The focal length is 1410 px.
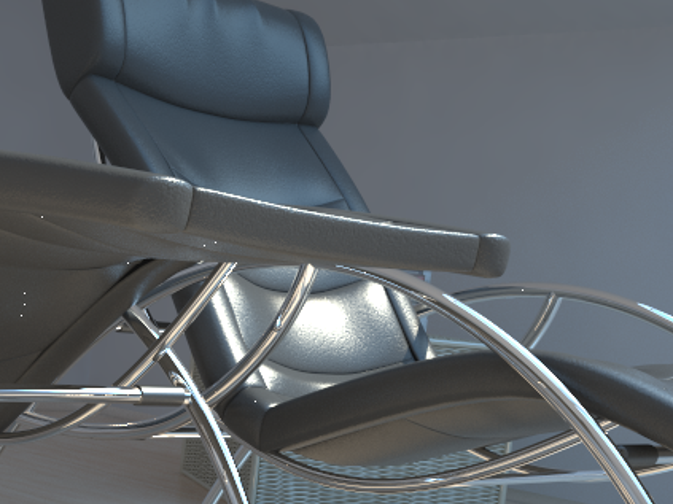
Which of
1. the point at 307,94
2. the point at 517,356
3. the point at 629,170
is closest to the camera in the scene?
the point at 517,356

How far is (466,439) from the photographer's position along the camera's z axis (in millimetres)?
2491

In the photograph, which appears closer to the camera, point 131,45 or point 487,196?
point 131,45

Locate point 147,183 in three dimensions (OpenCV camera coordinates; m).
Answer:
(-0.17, -0.06, 1.28)

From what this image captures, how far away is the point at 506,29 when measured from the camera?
4.75 metres

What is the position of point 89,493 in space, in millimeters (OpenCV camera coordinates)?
(-661, 649, 3718)

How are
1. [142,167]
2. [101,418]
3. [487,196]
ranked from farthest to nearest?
[101,418]
[487,196]
[142,167]

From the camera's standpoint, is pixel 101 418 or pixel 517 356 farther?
pixel 101 418

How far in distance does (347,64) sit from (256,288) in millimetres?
2569

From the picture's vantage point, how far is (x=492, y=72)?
4801mm

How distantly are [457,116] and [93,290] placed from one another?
2920 millimetres

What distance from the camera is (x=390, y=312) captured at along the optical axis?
299 centimetres

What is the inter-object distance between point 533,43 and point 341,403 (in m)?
2.66

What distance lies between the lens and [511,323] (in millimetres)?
4655

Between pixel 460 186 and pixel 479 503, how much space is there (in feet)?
4.28

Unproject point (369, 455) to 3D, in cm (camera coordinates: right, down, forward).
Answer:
(6, 36, 252)

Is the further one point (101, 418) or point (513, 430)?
point (101, 418)

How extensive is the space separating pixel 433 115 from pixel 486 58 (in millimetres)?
264

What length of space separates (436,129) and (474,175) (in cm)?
23

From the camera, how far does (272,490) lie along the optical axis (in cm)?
369

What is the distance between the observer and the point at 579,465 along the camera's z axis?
14.6 feet

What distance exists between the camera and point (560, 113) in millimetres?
4622

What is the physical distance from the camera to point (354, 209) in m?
3.12
